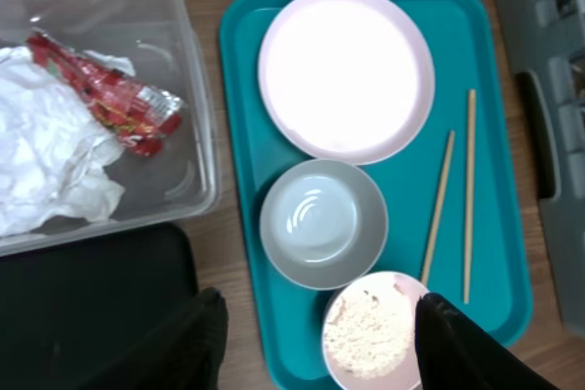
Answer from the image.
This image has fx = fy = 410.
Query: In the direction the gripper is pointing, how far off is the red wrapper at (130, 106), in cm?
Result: 27.9 cm
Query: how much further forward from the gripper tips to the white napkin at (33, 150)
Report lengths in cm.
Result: 24.4 cm
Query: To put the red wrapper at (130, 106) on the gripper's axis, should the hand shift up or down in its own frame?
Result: down
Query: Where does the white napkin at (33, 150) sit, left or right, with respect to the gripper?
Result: left
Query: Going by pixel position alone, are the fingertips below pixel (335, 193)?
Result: yes
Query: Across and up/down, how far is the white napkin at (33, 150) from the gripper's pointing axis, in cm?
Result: 24.8 cm to the left, 6.8 cm down
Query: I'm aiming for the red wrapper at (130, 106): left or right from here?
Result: left
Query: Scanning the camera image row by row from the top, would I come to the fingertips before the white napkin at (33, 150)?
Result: no
